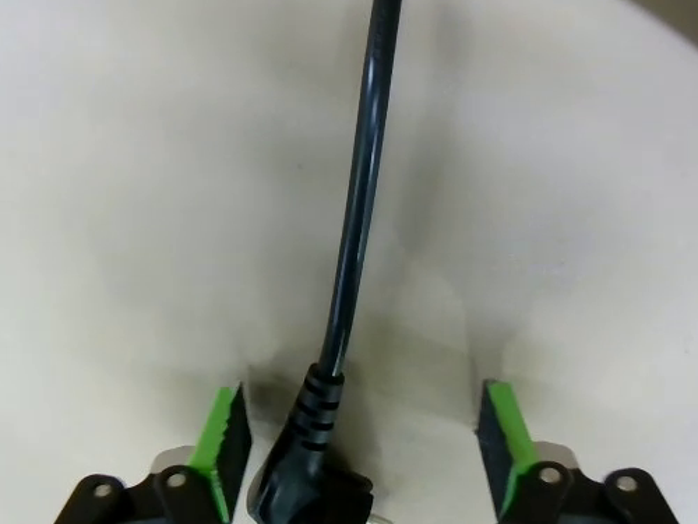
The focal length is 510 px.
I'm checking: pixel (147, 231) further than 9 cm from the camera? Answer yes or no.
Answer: yes
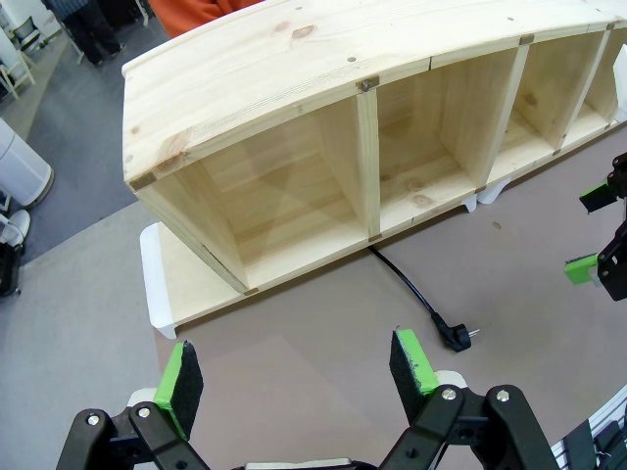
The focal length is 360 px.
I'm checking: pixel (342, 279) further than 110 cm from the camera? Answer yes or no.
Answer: no
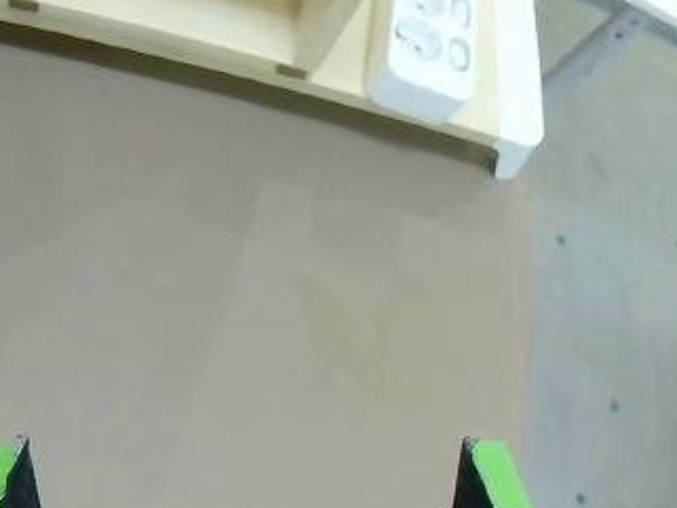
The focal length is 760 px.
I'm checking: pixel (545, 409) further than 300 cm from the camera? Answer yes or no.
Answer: no
